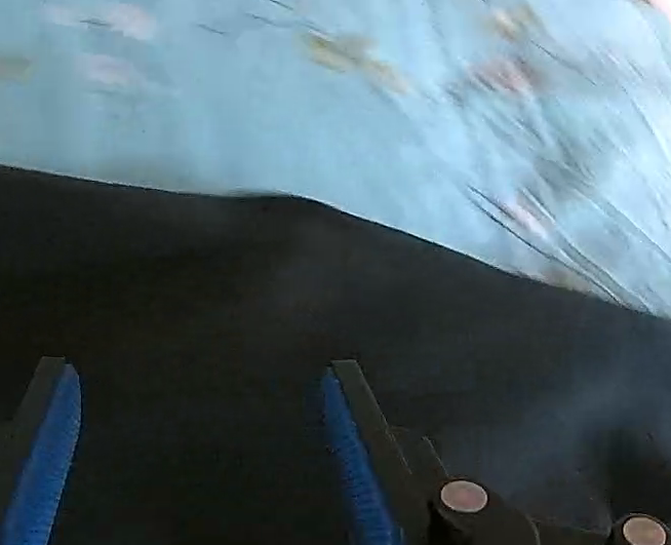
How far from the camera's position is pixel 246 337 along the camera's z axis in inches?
9.18

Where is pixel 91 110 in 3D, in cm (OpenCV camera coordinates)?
(-11.1, -7.4, 26.7)

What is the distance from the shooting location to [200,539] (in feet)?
0.624

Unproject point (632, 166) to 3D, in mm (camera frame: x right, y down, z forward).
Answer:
(252, -80, 482)

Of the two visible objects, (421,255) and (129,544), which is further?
(421,255)

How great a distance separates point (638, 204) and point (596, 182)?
0.045 metres

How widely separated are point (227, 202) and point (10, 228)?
0.315 feet

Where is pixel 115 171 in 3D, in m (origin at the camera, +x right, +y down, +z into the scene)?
(-0.094, -0.043, 0.257)

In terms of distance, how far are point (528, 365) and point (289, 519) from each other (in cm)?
14.7

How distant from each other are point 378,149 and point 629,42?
18.79 inches

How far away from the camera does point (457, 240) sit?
0.347 meters

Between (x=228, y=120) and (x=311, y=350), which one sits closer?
(x=311, y=350)

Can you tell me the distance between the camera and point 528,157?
42.5 cm

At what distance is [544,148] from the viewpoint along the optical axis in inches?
17.30

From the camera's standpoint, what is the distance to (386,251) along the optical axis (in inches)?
11.87

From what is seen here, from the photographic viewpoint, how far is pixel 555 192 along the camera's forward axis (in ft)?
1.364

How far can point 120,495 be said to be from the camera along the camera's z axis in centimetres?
18.5

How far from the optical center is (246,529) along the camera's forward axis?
0.652ft

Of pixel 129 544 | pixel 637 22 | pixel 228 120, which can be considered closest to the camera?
pixel 129 544

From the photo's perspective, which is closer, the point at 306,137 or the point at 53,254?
the point at 53,254

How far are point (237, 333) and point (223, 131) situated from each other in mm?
116

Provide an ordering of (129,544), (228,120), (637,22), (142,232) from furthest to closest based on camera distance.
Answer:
1. (637,22)
2. (228,120)
3. (142,232)
4. (129,544)

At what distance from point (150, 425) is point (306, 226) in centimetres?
11.9
